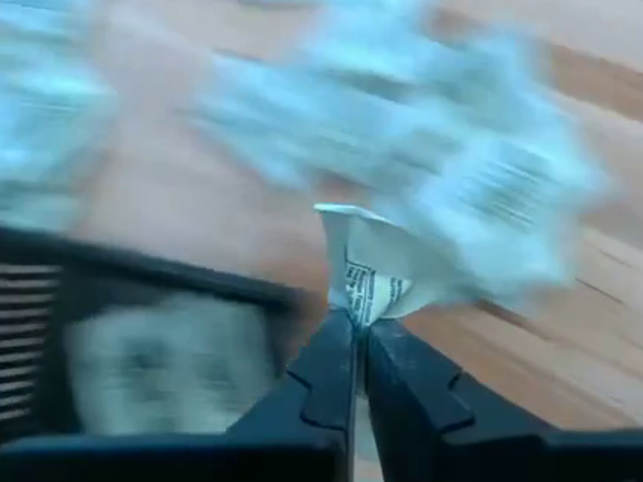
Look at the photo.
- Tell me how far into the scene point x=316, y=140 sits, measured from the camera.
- Somewhere near 20.9 centimetres.
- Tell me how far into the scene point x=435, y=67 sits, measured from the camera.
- Somewhere near 20.3 centimetres.
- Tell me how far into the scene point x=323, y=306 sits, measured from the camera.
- Somewhere near 21.2 centimetres.
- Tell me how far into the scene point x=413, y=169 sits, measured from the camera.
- Somewhere near 19.8 centimetres.
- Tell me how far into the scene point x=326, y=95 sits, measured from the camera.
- Somewhere near 21.1 centimetres.
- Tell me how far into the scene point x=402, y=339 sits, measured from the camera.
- Somewhere near 8.9 centimetres.
